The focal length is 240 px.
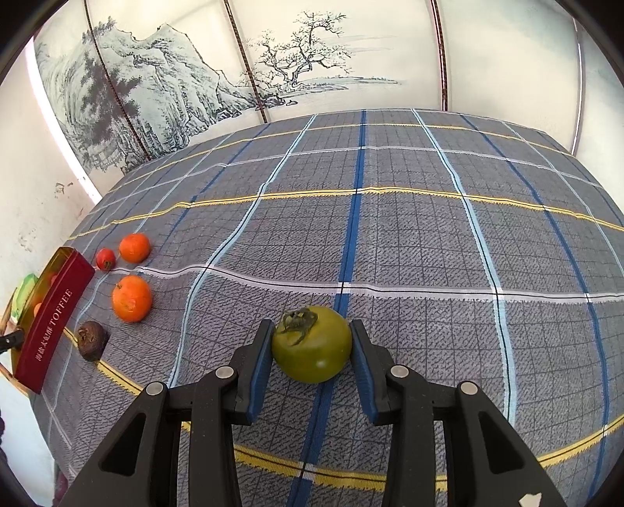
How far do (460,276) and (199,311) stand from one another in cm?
18.3

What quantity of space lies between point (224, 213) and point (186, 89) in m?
0.604

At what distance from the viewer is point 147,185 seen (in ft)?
1.418

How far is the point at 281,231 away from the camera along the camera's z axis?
20.2cm

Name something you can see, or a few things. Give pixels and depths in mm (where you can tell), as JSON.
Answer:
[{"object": "wrinkled fruit", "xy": [92, 340]}, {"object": "red tomato", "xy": [105, 258], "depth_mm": 226}, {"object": "small oranges", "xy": [132, 297], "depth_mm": 156}, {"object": "green tomato", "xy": [312, 349], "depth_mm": 97}]

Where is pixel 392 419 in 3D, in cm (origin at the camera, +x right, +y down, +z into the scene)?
(2.7, 5.2, 6.4)

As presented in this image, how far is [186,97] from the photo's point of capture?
0.524 m

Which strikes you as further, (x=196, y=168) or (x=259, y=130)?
(x=259, y=130)

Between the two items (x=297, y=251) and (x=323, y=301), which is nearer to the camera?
(x=323, y=301)

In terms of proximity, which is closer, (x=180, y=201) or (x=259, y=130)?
(x=180, y=201)

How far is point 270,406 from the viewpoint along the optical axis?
0.359 feet

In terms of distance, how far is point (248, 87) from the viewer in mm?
515

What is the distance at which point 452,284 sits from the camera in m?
0.133

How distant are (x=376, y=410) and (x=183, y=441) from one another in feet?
0.385

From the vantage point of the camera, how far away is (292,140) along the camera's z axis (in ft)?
1.164

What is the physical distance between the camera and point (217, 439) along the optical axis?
0.157 ft

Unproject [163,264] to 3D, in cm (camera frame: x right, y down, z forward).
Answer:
(-14.8, 0.0, 21.1)

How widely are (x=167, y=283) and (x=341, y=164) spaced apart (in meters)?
0.224
